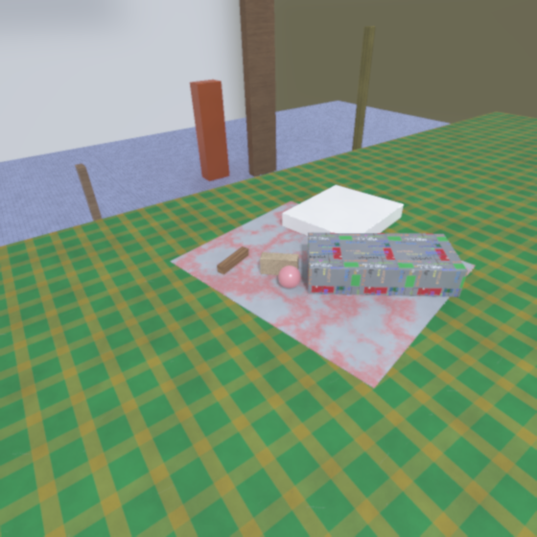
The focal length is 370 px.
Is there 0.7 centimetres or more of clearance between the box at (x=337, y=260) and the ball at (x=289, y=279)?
Yes.
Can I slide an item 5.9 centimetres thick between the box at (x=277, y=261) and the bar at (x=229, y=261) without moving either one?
No.
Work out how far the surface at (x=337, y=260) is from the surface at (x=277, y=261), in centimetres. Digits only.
9.1
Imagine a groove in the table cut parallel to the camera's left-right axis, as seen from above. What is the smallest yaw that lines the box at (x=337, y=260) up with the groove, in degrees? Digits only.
4
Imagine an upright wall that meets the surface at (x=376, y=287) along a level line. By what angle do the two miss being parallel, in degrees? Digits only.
0
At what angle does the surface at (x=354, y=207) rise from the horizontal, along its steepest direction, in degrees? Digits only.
0
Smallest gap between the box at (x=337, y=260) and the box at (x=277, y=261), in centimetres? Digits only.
1.4
